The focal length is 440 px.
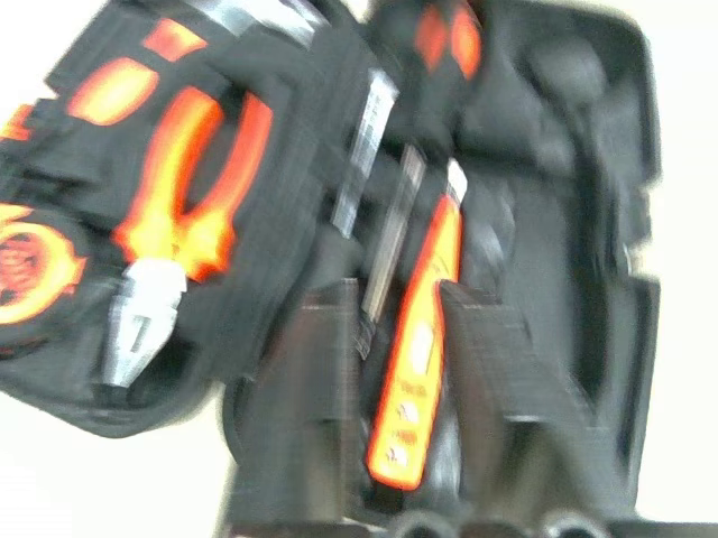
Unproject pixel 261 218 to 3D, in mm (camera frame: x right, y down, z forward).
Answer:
(-40, -22, 182)

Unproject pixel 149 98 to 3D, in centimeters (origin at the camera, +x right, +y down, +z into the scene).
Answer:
(-9.5, -8.0, 20.0)

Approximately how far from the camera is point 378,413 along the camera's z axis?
16.1 centimetres

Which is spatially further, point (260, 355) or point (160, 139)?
point (160, 139)

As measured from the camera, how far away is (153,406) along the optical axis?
6.24 inches

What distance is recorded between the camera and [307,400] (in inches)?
2.45

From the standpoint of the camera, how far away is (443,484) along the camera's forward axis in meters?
0.15

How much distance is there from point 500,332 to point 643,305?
0.14 metres

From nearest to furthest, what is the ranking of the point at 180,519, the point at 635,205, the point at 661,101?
the point at 180,519
the point at 635,205
the point at 661,101

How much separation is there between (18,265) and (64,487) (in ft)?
0.29

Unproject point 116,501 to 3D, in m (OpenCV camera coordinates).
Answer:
(-0.090, 0.085, 0.162)

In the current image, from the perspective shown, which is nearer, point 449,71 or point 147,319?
point 147,319

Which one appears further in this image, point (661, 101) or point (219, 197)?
point (661, 101)

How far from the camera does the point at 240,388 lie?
15.9 cm

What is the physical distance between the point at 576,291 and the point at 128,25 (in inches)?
9.66

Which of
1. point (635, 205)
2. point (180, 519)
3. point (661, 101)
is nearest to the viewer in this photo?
point (180, 519)

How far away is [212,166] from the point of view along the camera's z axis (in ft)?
0.65

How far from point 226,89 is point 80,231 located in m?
0.09

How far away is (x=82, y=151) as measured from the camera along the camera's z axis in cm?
18.9

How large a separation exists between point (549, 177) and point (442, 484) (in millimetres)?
141

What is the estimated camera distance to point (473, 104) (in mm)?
207

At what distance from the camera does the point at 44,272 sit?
6.73 inches

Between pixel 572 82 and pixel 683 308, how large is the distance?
11.6 centimetres
